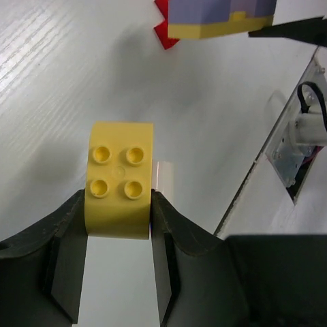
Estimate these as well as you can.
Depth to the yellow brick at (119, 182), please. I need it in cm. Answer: 13 cm
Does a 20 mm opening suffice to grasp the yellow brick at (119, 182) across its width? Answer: no
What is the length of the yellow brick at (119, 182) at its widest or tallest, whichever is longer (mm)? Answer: 58 mm
